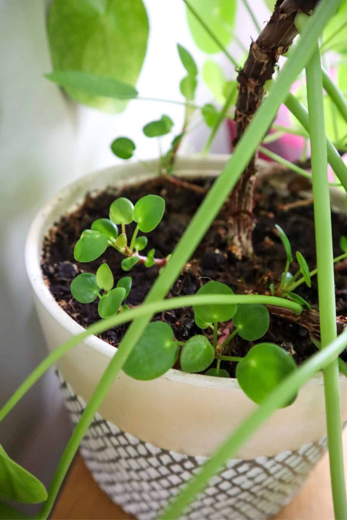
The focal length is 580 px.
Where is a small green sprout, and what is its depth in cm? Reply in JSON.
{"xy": [119, 242], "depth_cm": 24.5}
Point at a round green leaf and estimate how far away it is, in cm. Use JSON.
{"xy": [264, 371], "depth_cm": 19.2}
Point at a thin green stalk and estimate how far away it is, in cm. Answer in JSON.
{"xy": [207, 215], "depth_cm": 16.6}
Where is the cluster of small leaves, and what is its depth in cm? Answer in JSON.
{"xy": [205, 353], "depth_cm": 20.6}
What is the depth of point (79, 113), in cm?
35.9
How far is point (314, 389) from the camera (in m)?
0.211
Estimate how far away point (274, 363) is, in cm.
19.1
